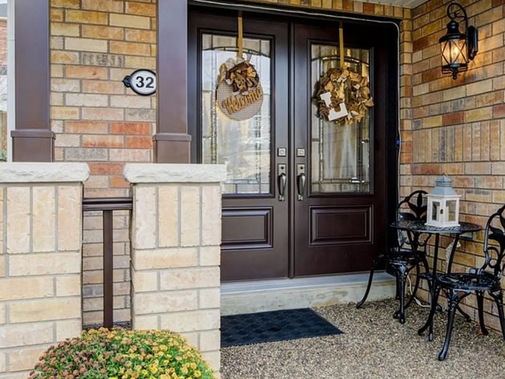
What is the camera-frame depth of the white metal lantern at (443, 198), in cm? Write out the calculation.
Edges: (445, 174), (442, 228)
True size across the view ≈ 32.4 cm
Apparent size = √((445 − 442)² + (228 − 174)²) = 54 px
Focal length ≈ 530 px
Distance from the camera = focal length × true size ÷ apparent size = 530 × 32.4 ÷ 54 = 318.0 cm
